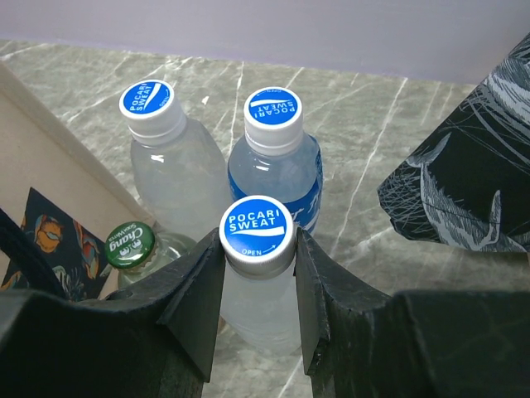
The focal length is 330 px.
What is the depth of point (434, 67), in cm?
44.3
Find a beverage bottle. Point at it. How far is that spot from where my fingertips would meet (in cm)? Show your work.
Where the fingertips would meet: pixel (259, 237), depth: about 14.9 cm
Beverage bottle: pixel (179, 165), depth: about 19.5 cm
Forward = object depth - fingertip depth = 19.5 - 14.9 = 4.6 cm
Right of the fingertips: about -5.0 cm
Down from the fingertips: about -3.7 cm
Total distance = sqrt(forward^2 + right^2 + down^2) = sqrt(4.6^2 + (-5.0)^2 + (-3.7)^2) = 7.7 cm
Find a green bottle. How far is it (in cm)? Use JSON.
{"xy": [137, 250], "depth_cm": 16.8}
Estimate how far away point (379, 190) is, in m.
0.207
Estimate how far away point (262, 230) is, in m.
0.127
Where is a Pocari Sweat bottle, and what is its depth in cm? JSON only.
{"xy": [275, 162], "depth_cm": 17.6}
